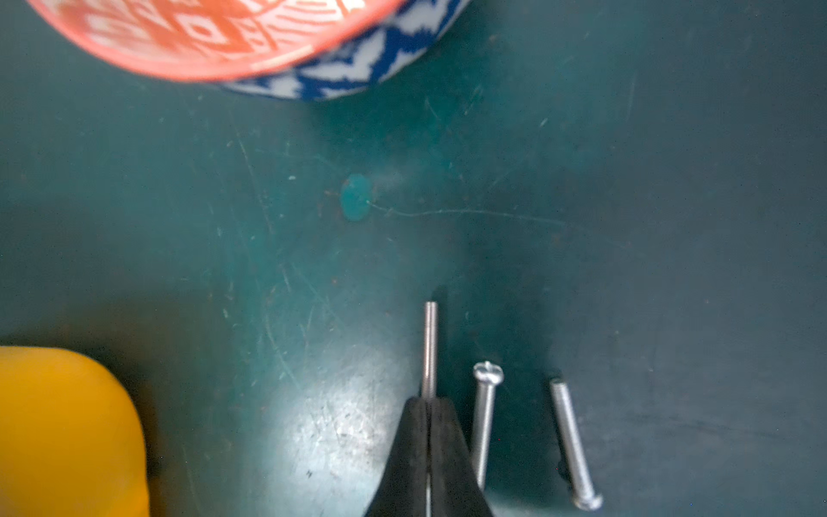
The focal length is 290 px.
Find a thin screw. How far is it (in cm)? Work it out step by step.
Location: (430, 349)
Endpoints: (428, 399), (432, 301)
Apparent size = √((432 - 428)² + (399 - 301)²) = 98 px
Real size ≈ 3.0 cm
Depth = focal length × real size / apparent size = 290 × 3.0 / 98 = 8.9 cm
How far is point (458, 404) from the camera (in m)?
0.10
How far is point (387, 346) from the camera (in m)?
0.10
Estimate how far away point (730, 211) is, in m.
0.09
